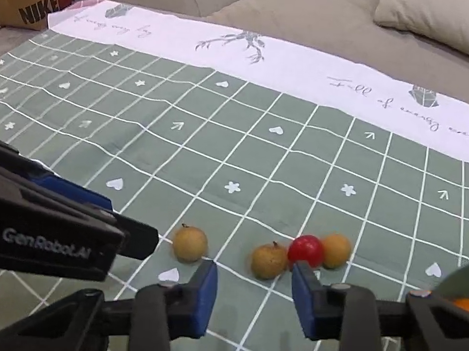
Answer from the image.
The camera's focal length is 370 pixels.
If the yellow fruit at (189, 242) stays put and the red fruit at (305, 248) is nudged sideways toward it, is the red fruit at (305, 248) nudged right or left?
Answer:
left
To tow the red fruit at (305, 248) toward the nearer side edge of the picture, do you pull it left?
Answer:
no
